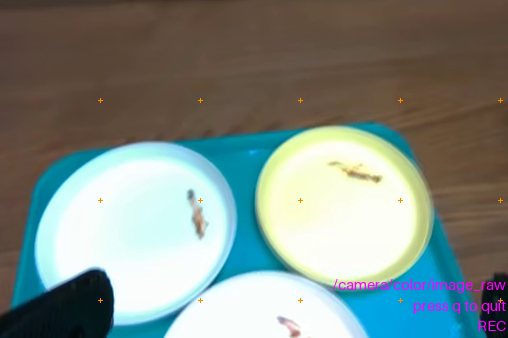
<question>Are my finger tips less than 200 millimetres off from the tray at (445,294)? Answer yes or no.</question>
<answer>no</answer>
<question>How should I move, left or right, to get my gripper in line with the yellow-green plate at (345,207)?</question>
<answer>right</answer>
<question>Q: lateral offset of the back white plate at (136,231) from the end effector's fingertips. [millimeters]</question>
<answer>left by 162</answer>
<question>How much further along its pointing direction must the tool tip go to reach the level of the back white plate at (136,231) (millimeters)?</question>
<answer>244</answer>
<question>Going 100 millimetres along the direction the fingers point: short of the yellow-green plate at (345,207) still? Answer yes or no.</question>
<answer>yes</answer>
